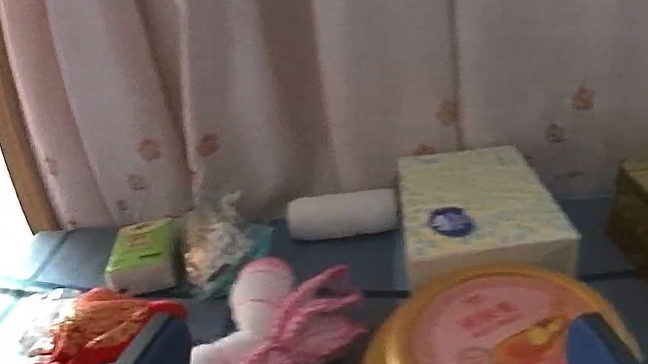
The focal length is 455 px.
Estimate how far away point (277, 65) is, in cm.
31.4
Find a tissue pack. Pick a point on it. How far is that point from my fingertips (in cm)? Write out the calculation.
Where the fingertips would meet: at (376, 305), depth: about 13.1 cm
Tissue pack: at (482, 222), depth: about 24.2 cm
Ahead = object depth - fingertip depth = 24.2 - 13.1 = 11.1 cm
Right of the fingertips: about 5.7 cm
Down from the fingertips: about -1.6 cm
Distance = sqrt(ahead^2 + right^2 + down^2) = sqrt(11.1^2 + 5.7^2 + (-1.6)^2) = 12.6 cm
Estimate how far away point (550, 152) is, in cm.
34.9
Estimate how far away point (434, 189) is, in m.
0.283
